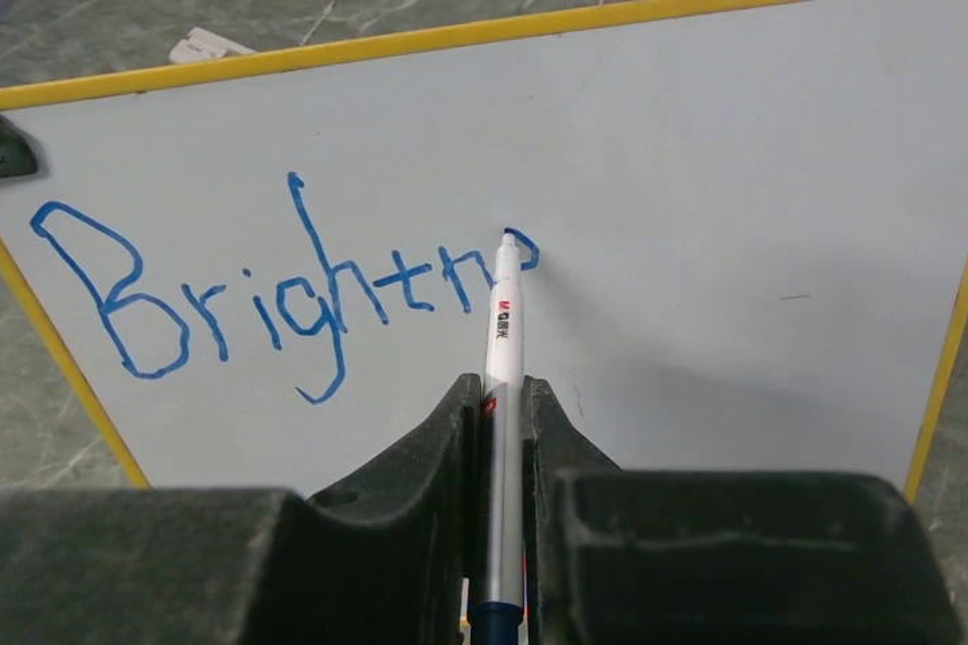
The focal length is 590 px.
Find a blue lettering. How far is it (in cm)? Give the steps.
Position in the image: (109, 305)
Opposite edges: (60, 203), (172, 371)
Apparent size = sqrt((172 - 60)^2 + (371 - 203)^2) = 202 px
True size ≈ 6.8 cm
Distance = focal length * true size / apparent size = 590 * 6.8 / 202 = 19.9 cm
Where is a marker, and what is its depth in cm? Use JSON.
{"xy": [492, 590], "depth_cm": 9.8}
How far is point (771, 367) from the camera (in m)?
0.236
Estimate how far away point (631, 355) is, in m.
0.229
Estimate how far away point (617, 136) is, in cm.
18.9
